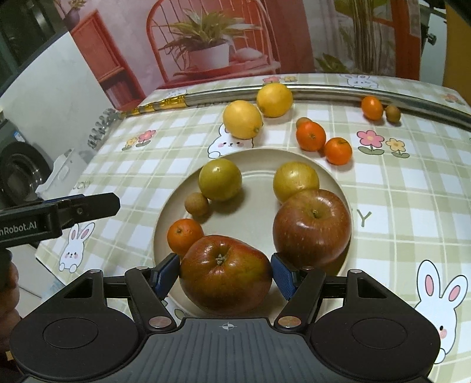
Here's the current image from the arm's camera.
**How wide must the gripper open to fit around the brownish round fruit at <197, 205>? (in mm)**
27 mm

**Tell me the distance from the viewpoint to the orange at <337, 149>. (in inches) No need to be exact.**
9 in

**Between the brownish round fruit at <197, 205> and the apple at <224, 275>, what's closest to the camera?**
The apple

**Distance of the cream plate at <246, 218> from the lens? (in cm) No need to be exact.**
23 cm

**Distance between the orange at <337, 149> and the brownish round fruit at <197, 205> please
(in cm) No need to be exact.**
17 cm

